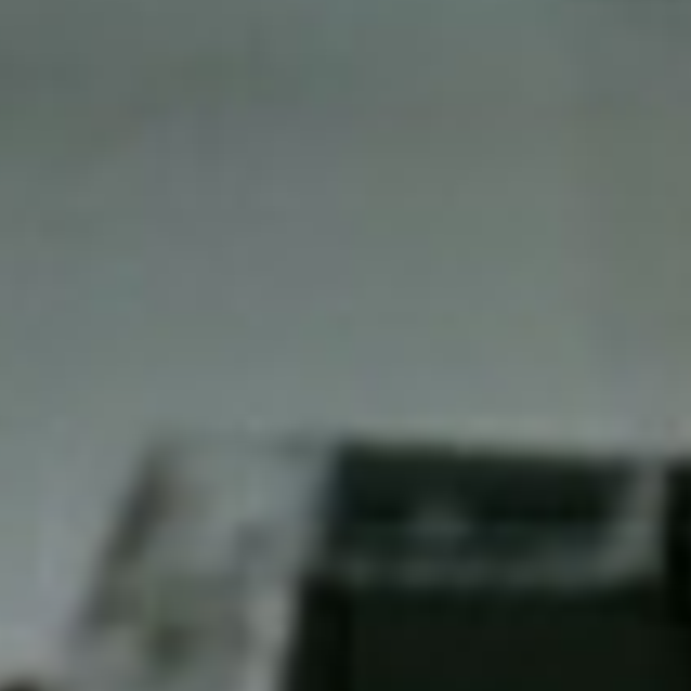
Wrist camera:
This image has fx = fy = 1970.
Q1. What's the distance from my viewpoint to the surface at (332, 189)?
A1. 0.149 meters

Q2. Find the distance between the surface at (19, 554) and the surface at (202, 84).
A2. 0.045 meters

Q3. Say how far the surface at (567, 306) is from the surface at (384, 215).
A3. 0.016 meters

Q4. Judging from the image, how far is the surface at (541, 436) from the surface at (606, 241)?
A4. 0.018 meters

